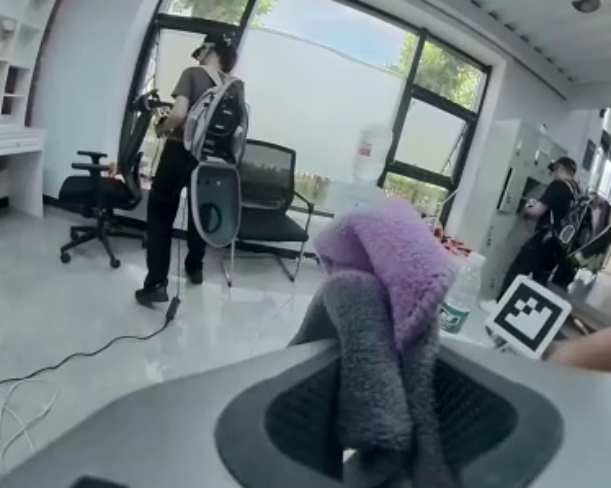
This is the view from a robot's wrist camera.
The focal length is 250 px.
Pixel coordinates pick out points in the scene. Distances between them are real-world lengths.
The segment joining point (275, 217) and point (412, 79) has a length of 1.95 m.
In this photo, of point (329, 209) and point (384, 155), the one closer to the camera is point (384, 155).
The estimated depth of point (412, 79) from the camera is 2.00 m.
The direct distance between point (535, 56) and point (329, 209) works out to 3.00 m.
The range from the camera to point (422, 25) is 1.72 m.
